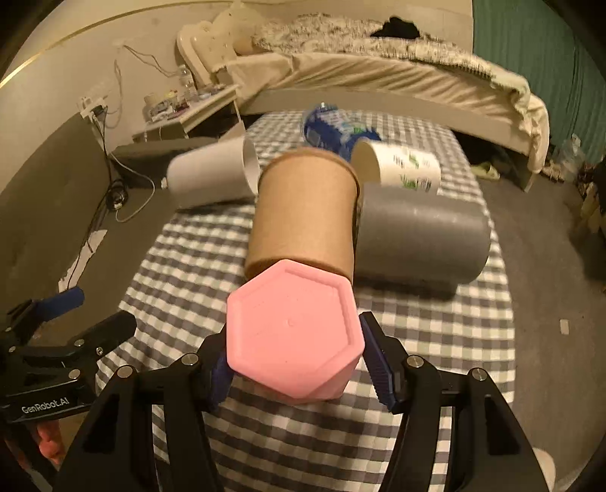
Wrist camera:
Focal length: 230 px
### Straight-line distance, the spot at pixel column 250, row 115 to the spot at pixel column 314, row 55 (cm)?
56.0 cm

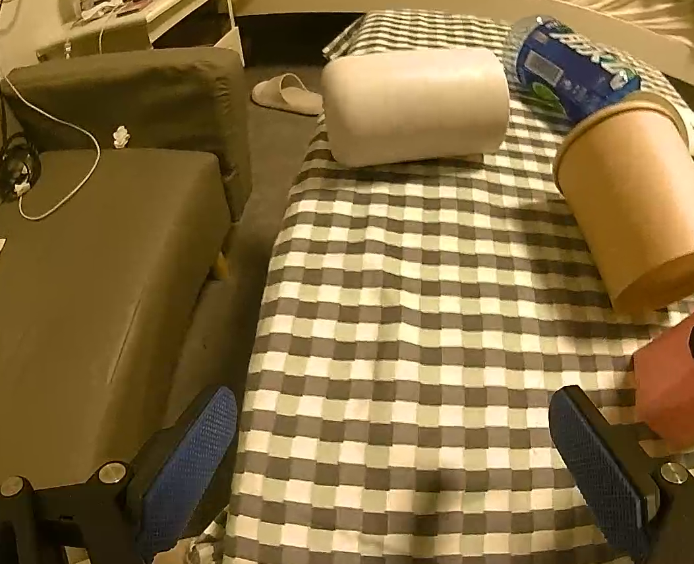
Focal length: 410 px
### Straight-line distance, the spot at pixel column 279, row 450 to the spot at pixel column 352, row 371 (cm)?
4.8 cm

